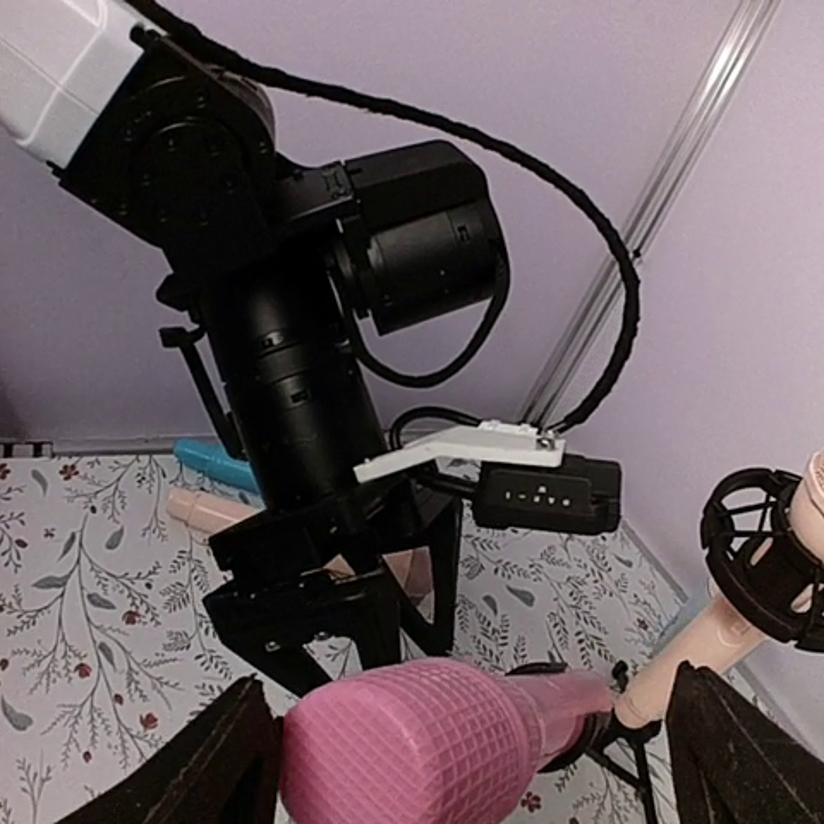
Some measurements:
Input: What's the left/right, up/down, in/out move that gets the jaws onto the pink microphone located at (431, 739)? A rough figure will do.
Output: Left by 7 mm, down by 4 mm and back by 5 mm.
